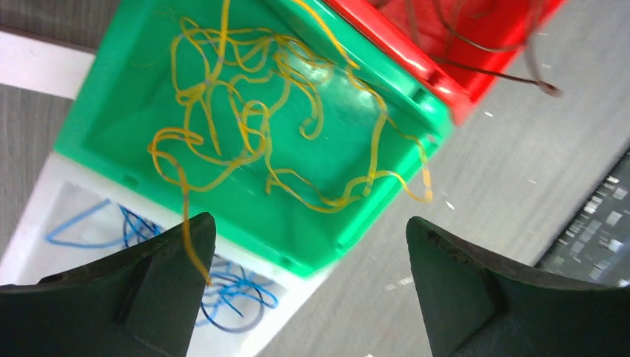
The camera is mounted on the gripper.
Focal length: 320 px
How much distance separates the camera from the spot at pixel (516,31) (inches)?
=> Approximately 7.0 inches.
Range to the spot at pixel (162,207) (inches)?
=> Roughly 6.1 inches from the viewpoint.
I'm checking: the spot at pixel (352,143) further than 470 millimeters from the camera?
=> no
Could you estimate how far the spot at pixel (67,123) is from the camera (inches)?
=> The spot at pixel (67,123) sits about 5.3 inches away.
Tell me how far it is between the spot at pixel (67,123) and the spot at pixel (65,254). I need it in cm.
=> Straight line: 12.7 centimeters.
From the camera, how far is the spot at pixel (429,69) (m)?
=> That's 0.144 meters.
